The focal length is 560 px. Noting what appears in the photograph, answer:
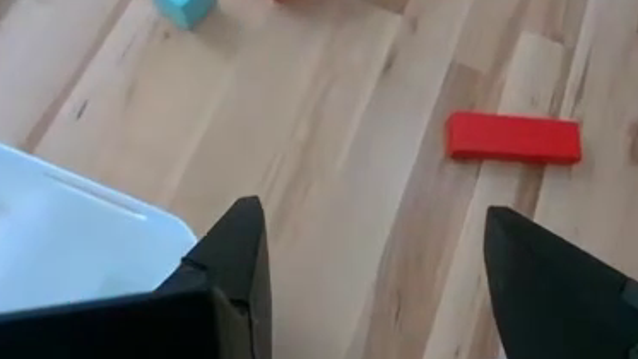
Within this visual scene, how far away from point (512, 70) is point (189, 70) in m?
0.228

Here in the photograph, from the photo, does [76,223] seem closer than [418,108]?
Yes

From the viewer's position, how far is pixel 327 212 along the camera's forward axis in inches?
13.89

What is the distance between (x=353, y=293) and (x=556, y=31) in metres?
0.249

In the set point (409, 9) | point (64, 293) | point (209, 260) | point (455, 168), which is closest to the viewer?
point (209, 260)

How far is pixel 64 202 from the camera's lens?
1.113ft

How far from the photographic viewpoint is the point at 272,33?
385 millimetres

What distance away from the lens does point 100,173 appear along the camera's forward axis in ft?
1.154

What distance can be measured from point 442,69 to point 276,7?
126 mm

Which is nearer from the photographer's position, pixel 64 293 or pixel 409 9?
pixel 64 293

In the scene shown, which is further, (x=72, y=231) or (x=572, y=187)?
(x=572, y=187)

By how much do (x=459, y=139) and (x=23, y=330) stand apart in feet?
1.106

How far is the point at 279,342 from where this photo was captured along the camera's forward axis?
0.331m

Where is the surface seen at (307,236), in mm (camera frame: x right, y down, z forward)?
(-6, 35, 348)

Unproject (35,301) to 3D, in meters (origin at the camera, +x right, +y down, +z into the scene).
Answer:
(-0.157, 0.067, 0.330)

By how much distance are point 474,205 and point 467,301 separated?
0.062 m

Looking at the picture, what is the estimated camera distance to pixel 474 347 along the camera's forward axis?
1.101 feet

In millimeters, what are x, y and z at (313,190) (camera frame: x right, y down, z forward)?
(-2, 7, 356)

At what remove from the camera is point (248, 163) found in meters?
0.359

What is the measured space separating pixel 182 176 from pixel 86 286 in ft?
0.264

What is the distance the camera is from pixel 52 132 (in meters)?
0.357

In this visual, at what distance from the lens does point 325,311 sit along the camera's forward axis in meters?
0.337

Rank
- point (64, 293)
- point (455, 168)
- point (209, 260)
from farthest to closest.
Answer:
1. point (455, 168)
2. point (64, 293)
3. point (209, 260)
